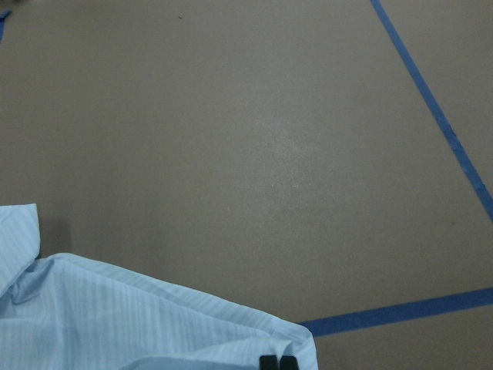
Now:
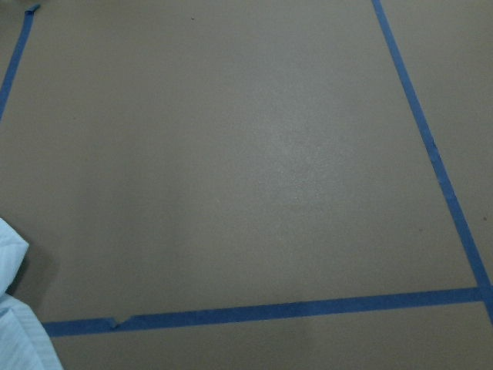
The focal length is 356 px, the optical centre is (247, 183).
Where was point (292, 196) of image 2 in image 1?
[310, 198]
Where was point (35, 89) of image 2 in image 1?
[11, 100]
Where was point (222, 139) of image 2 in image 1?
[225, 141]
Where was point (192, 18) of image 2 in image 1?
[180, 17]
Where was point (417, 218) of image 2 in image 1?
[447, 211]
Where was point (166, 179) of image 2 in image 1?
[168, 188]
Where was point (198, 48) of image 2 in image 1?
[189, 47]
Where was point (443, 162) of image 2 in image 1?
[465, 150]
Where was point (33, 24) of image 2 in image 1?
[4, 32]
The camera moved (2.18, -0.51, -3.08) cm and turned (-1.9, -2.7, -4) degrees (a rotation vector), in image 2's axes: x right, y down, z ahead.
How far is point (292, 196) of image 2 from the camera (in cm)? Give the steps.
In image 1: (310, 198)
Lens distortion: small
Without the rotation = (310, 198) rotated by (1.9, 2.7, 4) degrees = (327, 191)
Shift in x = 327 - 292 = 35 px
Pixels from centre = 327 - 247 = 80 px
Depth = (focal length × move right - pixels from centre × move ahead) / shift = (356 × 2.18 - 80 × (-3.08)) / 35 = (776.08 - (-246.4)) / 35 = 1022.48 / 35 = 29.2 cm
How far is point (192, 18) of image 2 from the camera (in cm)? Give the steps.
In image 1: (180, 17)
Lens distortion: small
Without the rotation = (180, 17) rotated by (1.9, 2.7, 4) degrees = (208, 0)
Shift in y = 0 - 18 = -18 px
Pixels from centre = 0 - 183 = -183 px
Depth = (focal length × move down - pixels from centre × move ahead) / shift = (356 × (-0.51) - (-183) × (-3.08)) / (-18) = (-181.56 - 563.64) / (-18) = -745.2 / (-18) = 41.4 cm
